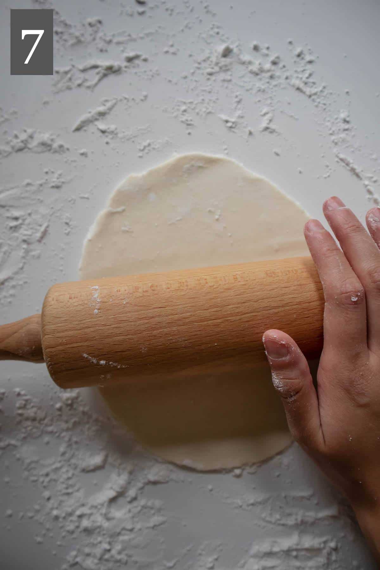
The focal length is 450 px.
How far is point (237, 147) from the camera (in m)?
0.291
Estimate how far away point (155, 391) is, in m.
0.259
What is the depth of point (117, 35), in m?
0.297
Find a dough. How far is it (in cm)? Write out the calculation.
Pixel: (194, 238)
Edges: (187, 156), (208, 468)
Size in the image = √((208 − 187)² + (468 − 156)²) = 313 px
Real size ≈ 18.5 cm
Distance from the camera = focal length × real size / size in the image = 450 × 18.5 / 313 = 26.6 cm
